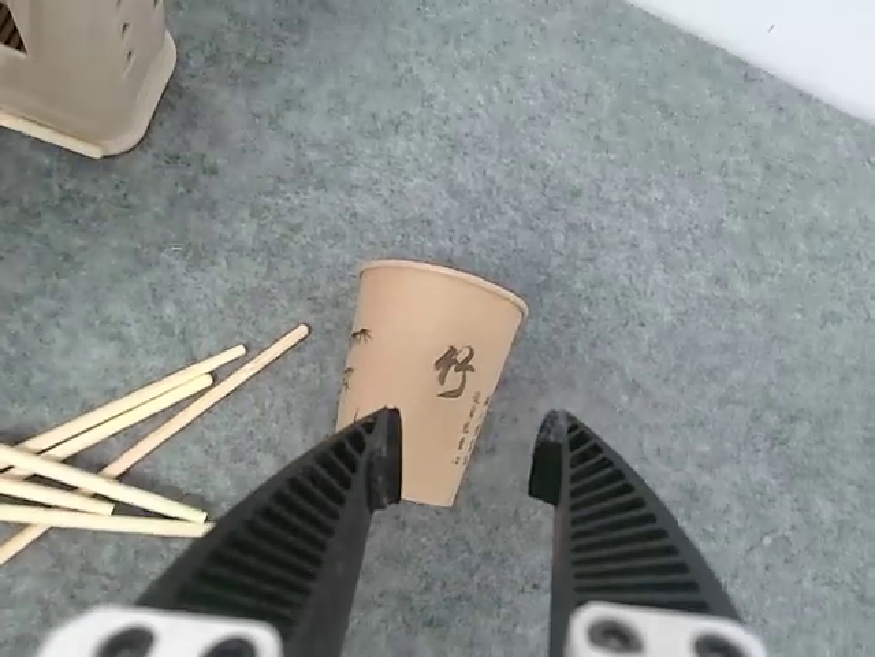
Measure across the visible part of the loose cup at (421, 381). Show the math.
Real span: about 6.0 cm
Opposite edges: (349, 353), (486, 406)
Apparent span = sqrt((486 - 349)^2 + (406 - 353)^2) = 147 px
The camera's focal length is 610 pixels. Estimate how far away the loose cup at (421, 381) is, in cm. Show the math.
Distance = focal length * real span / apparent span = 610 * 6.0 / 147 = 24.9 cm
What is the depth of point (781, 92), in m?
0.437
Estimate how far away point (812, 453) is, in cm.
37.4
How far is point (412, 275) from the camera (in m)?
0.235
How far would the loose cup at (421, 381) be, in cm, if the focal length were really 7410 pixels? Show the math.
Distance = focal length * real span / apparent span = 7410 * 6.0 / 147 = 302.4 cm
